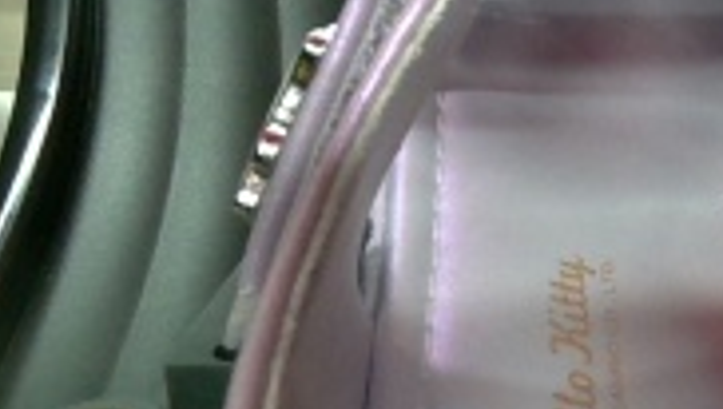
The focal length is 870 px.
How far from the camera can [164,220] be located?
0.166 metres

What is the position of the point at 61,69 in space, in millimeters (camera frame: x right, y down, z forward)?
(-56, -26, 175)

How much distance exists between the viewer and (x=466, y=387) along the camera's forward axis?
0.286 feet

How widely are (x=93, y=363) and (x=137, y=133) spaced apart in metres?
0.047

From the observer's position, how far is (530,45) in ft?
0.380

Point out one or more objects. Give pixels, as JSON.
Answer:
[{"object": "lilac sandal", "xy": [597, 395]}]

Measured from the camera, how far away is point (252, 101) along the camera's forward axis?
17.9 cm

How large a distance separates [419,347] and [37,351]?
0.085 m

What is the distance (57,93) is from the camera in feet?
0.565

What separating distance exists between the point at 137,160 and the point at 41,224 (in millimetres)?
21

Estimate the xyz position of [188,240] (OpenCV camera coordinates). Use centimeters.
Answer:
(-3.0, 0.7, 16.3)

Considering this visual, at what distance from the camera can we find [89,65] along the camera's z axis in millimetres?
181

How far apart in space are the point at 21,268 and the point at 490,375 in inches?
3.86

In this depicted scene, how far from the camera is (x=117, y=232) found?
0.164 meters

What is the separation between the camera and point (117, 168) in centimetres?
17.1
